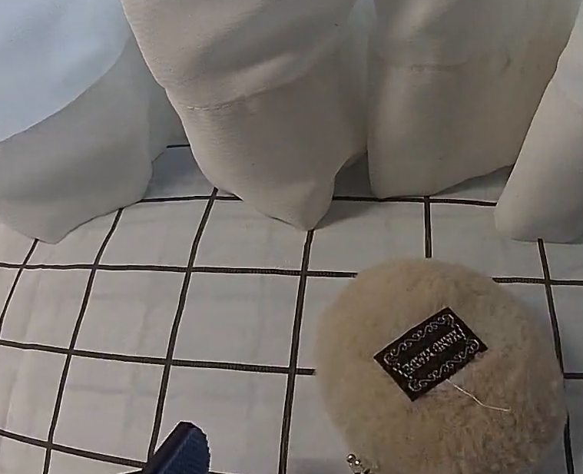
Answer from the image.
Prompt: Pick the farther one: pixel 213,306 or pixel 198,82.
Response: pixel 213,306

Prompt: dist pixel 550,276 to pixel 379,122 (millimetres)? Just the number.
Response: 90

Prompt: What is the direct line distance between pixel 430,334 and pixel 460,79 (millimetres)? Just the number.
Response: 87

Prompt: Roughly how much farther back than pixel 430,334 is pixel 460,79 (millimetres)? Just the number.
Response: 30

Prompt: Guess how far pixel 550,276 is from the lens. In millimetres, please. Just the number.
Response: 164

